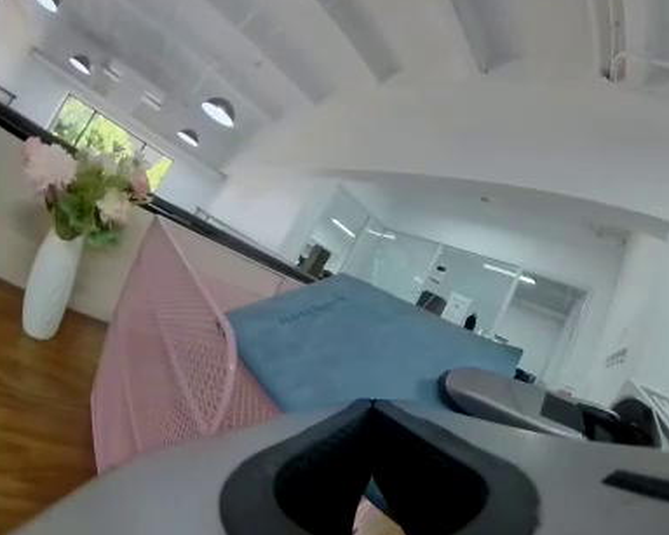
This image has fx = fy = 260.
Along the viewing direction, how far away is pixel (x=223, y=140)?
567.4 centimeters
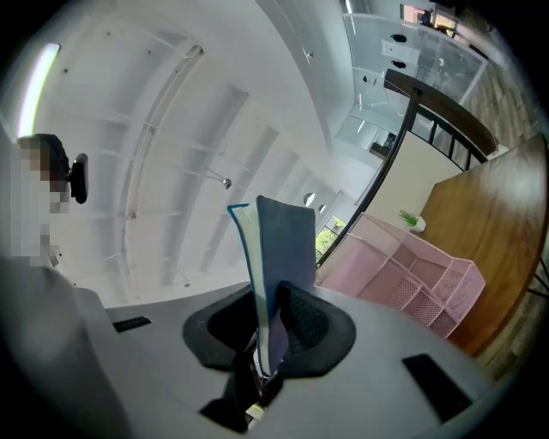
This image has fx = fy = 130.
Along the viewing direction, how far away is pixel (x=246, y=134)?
264.1 centimeters
